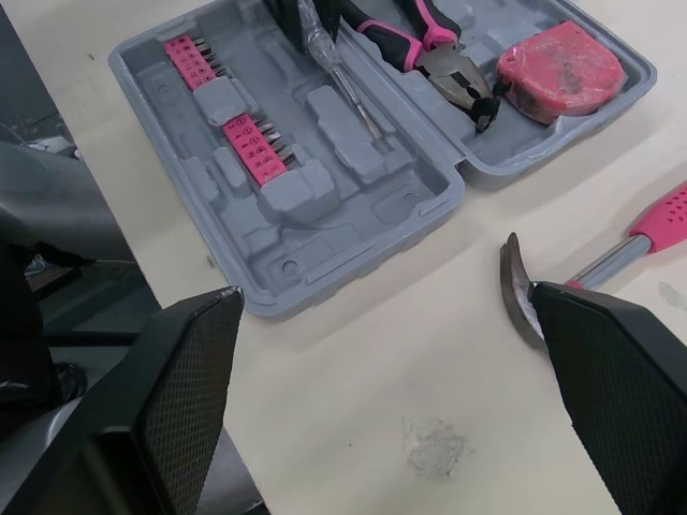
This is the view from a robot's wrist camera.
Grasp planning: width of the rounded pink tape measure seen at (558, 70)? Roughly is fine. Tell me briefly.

My estimate is 6 cm.

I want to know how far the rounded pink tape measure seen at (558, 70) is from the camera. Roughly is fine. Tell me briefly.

The camera is 22 cm from the rounded pink tape measure seen at (558, 70).

